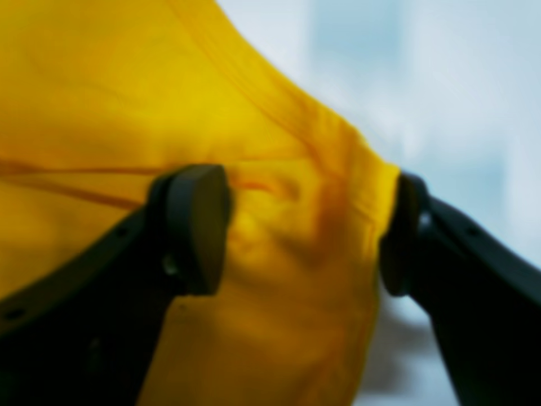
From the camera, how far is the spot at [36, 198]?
4.6 inches

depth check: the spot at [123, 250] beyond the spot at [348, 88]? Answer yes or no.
No

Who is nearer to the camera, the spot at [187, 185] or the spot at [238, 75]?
The spot at [187, 185]

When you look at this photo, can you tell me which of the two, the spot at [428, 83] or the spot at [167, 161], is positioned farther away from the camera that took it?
The spot at [428, 83]

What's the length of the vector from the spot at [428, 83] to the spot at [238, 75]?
3.4 inches

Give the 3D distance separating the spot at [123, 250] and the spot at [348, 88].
4.5 inches

